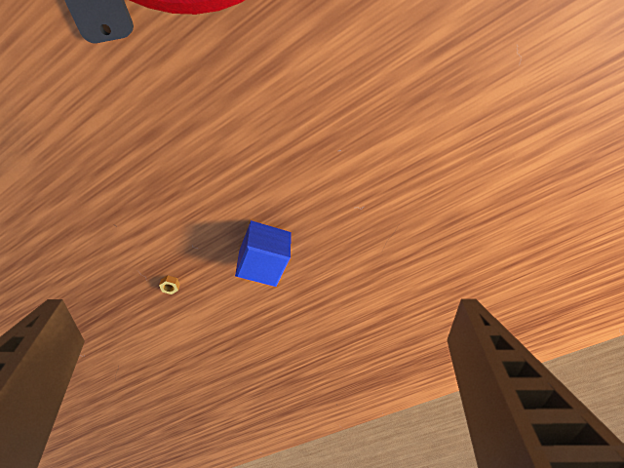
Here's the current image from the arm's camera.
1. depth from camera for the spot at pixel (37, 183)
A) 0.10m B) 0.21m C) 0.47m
B
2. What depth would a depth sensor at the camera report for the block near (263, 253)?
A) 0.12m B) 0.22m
B
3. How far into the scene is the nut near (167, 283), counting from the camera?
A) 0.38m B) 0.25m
B
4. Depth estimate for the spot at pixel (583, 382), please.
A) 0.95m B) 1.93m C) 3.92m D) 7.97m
B
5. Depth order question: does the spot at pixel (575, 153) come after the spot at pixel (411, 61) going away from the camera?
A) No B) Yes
B
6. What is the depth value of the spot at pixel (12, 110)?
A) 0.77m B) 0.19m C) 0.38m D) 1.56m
B
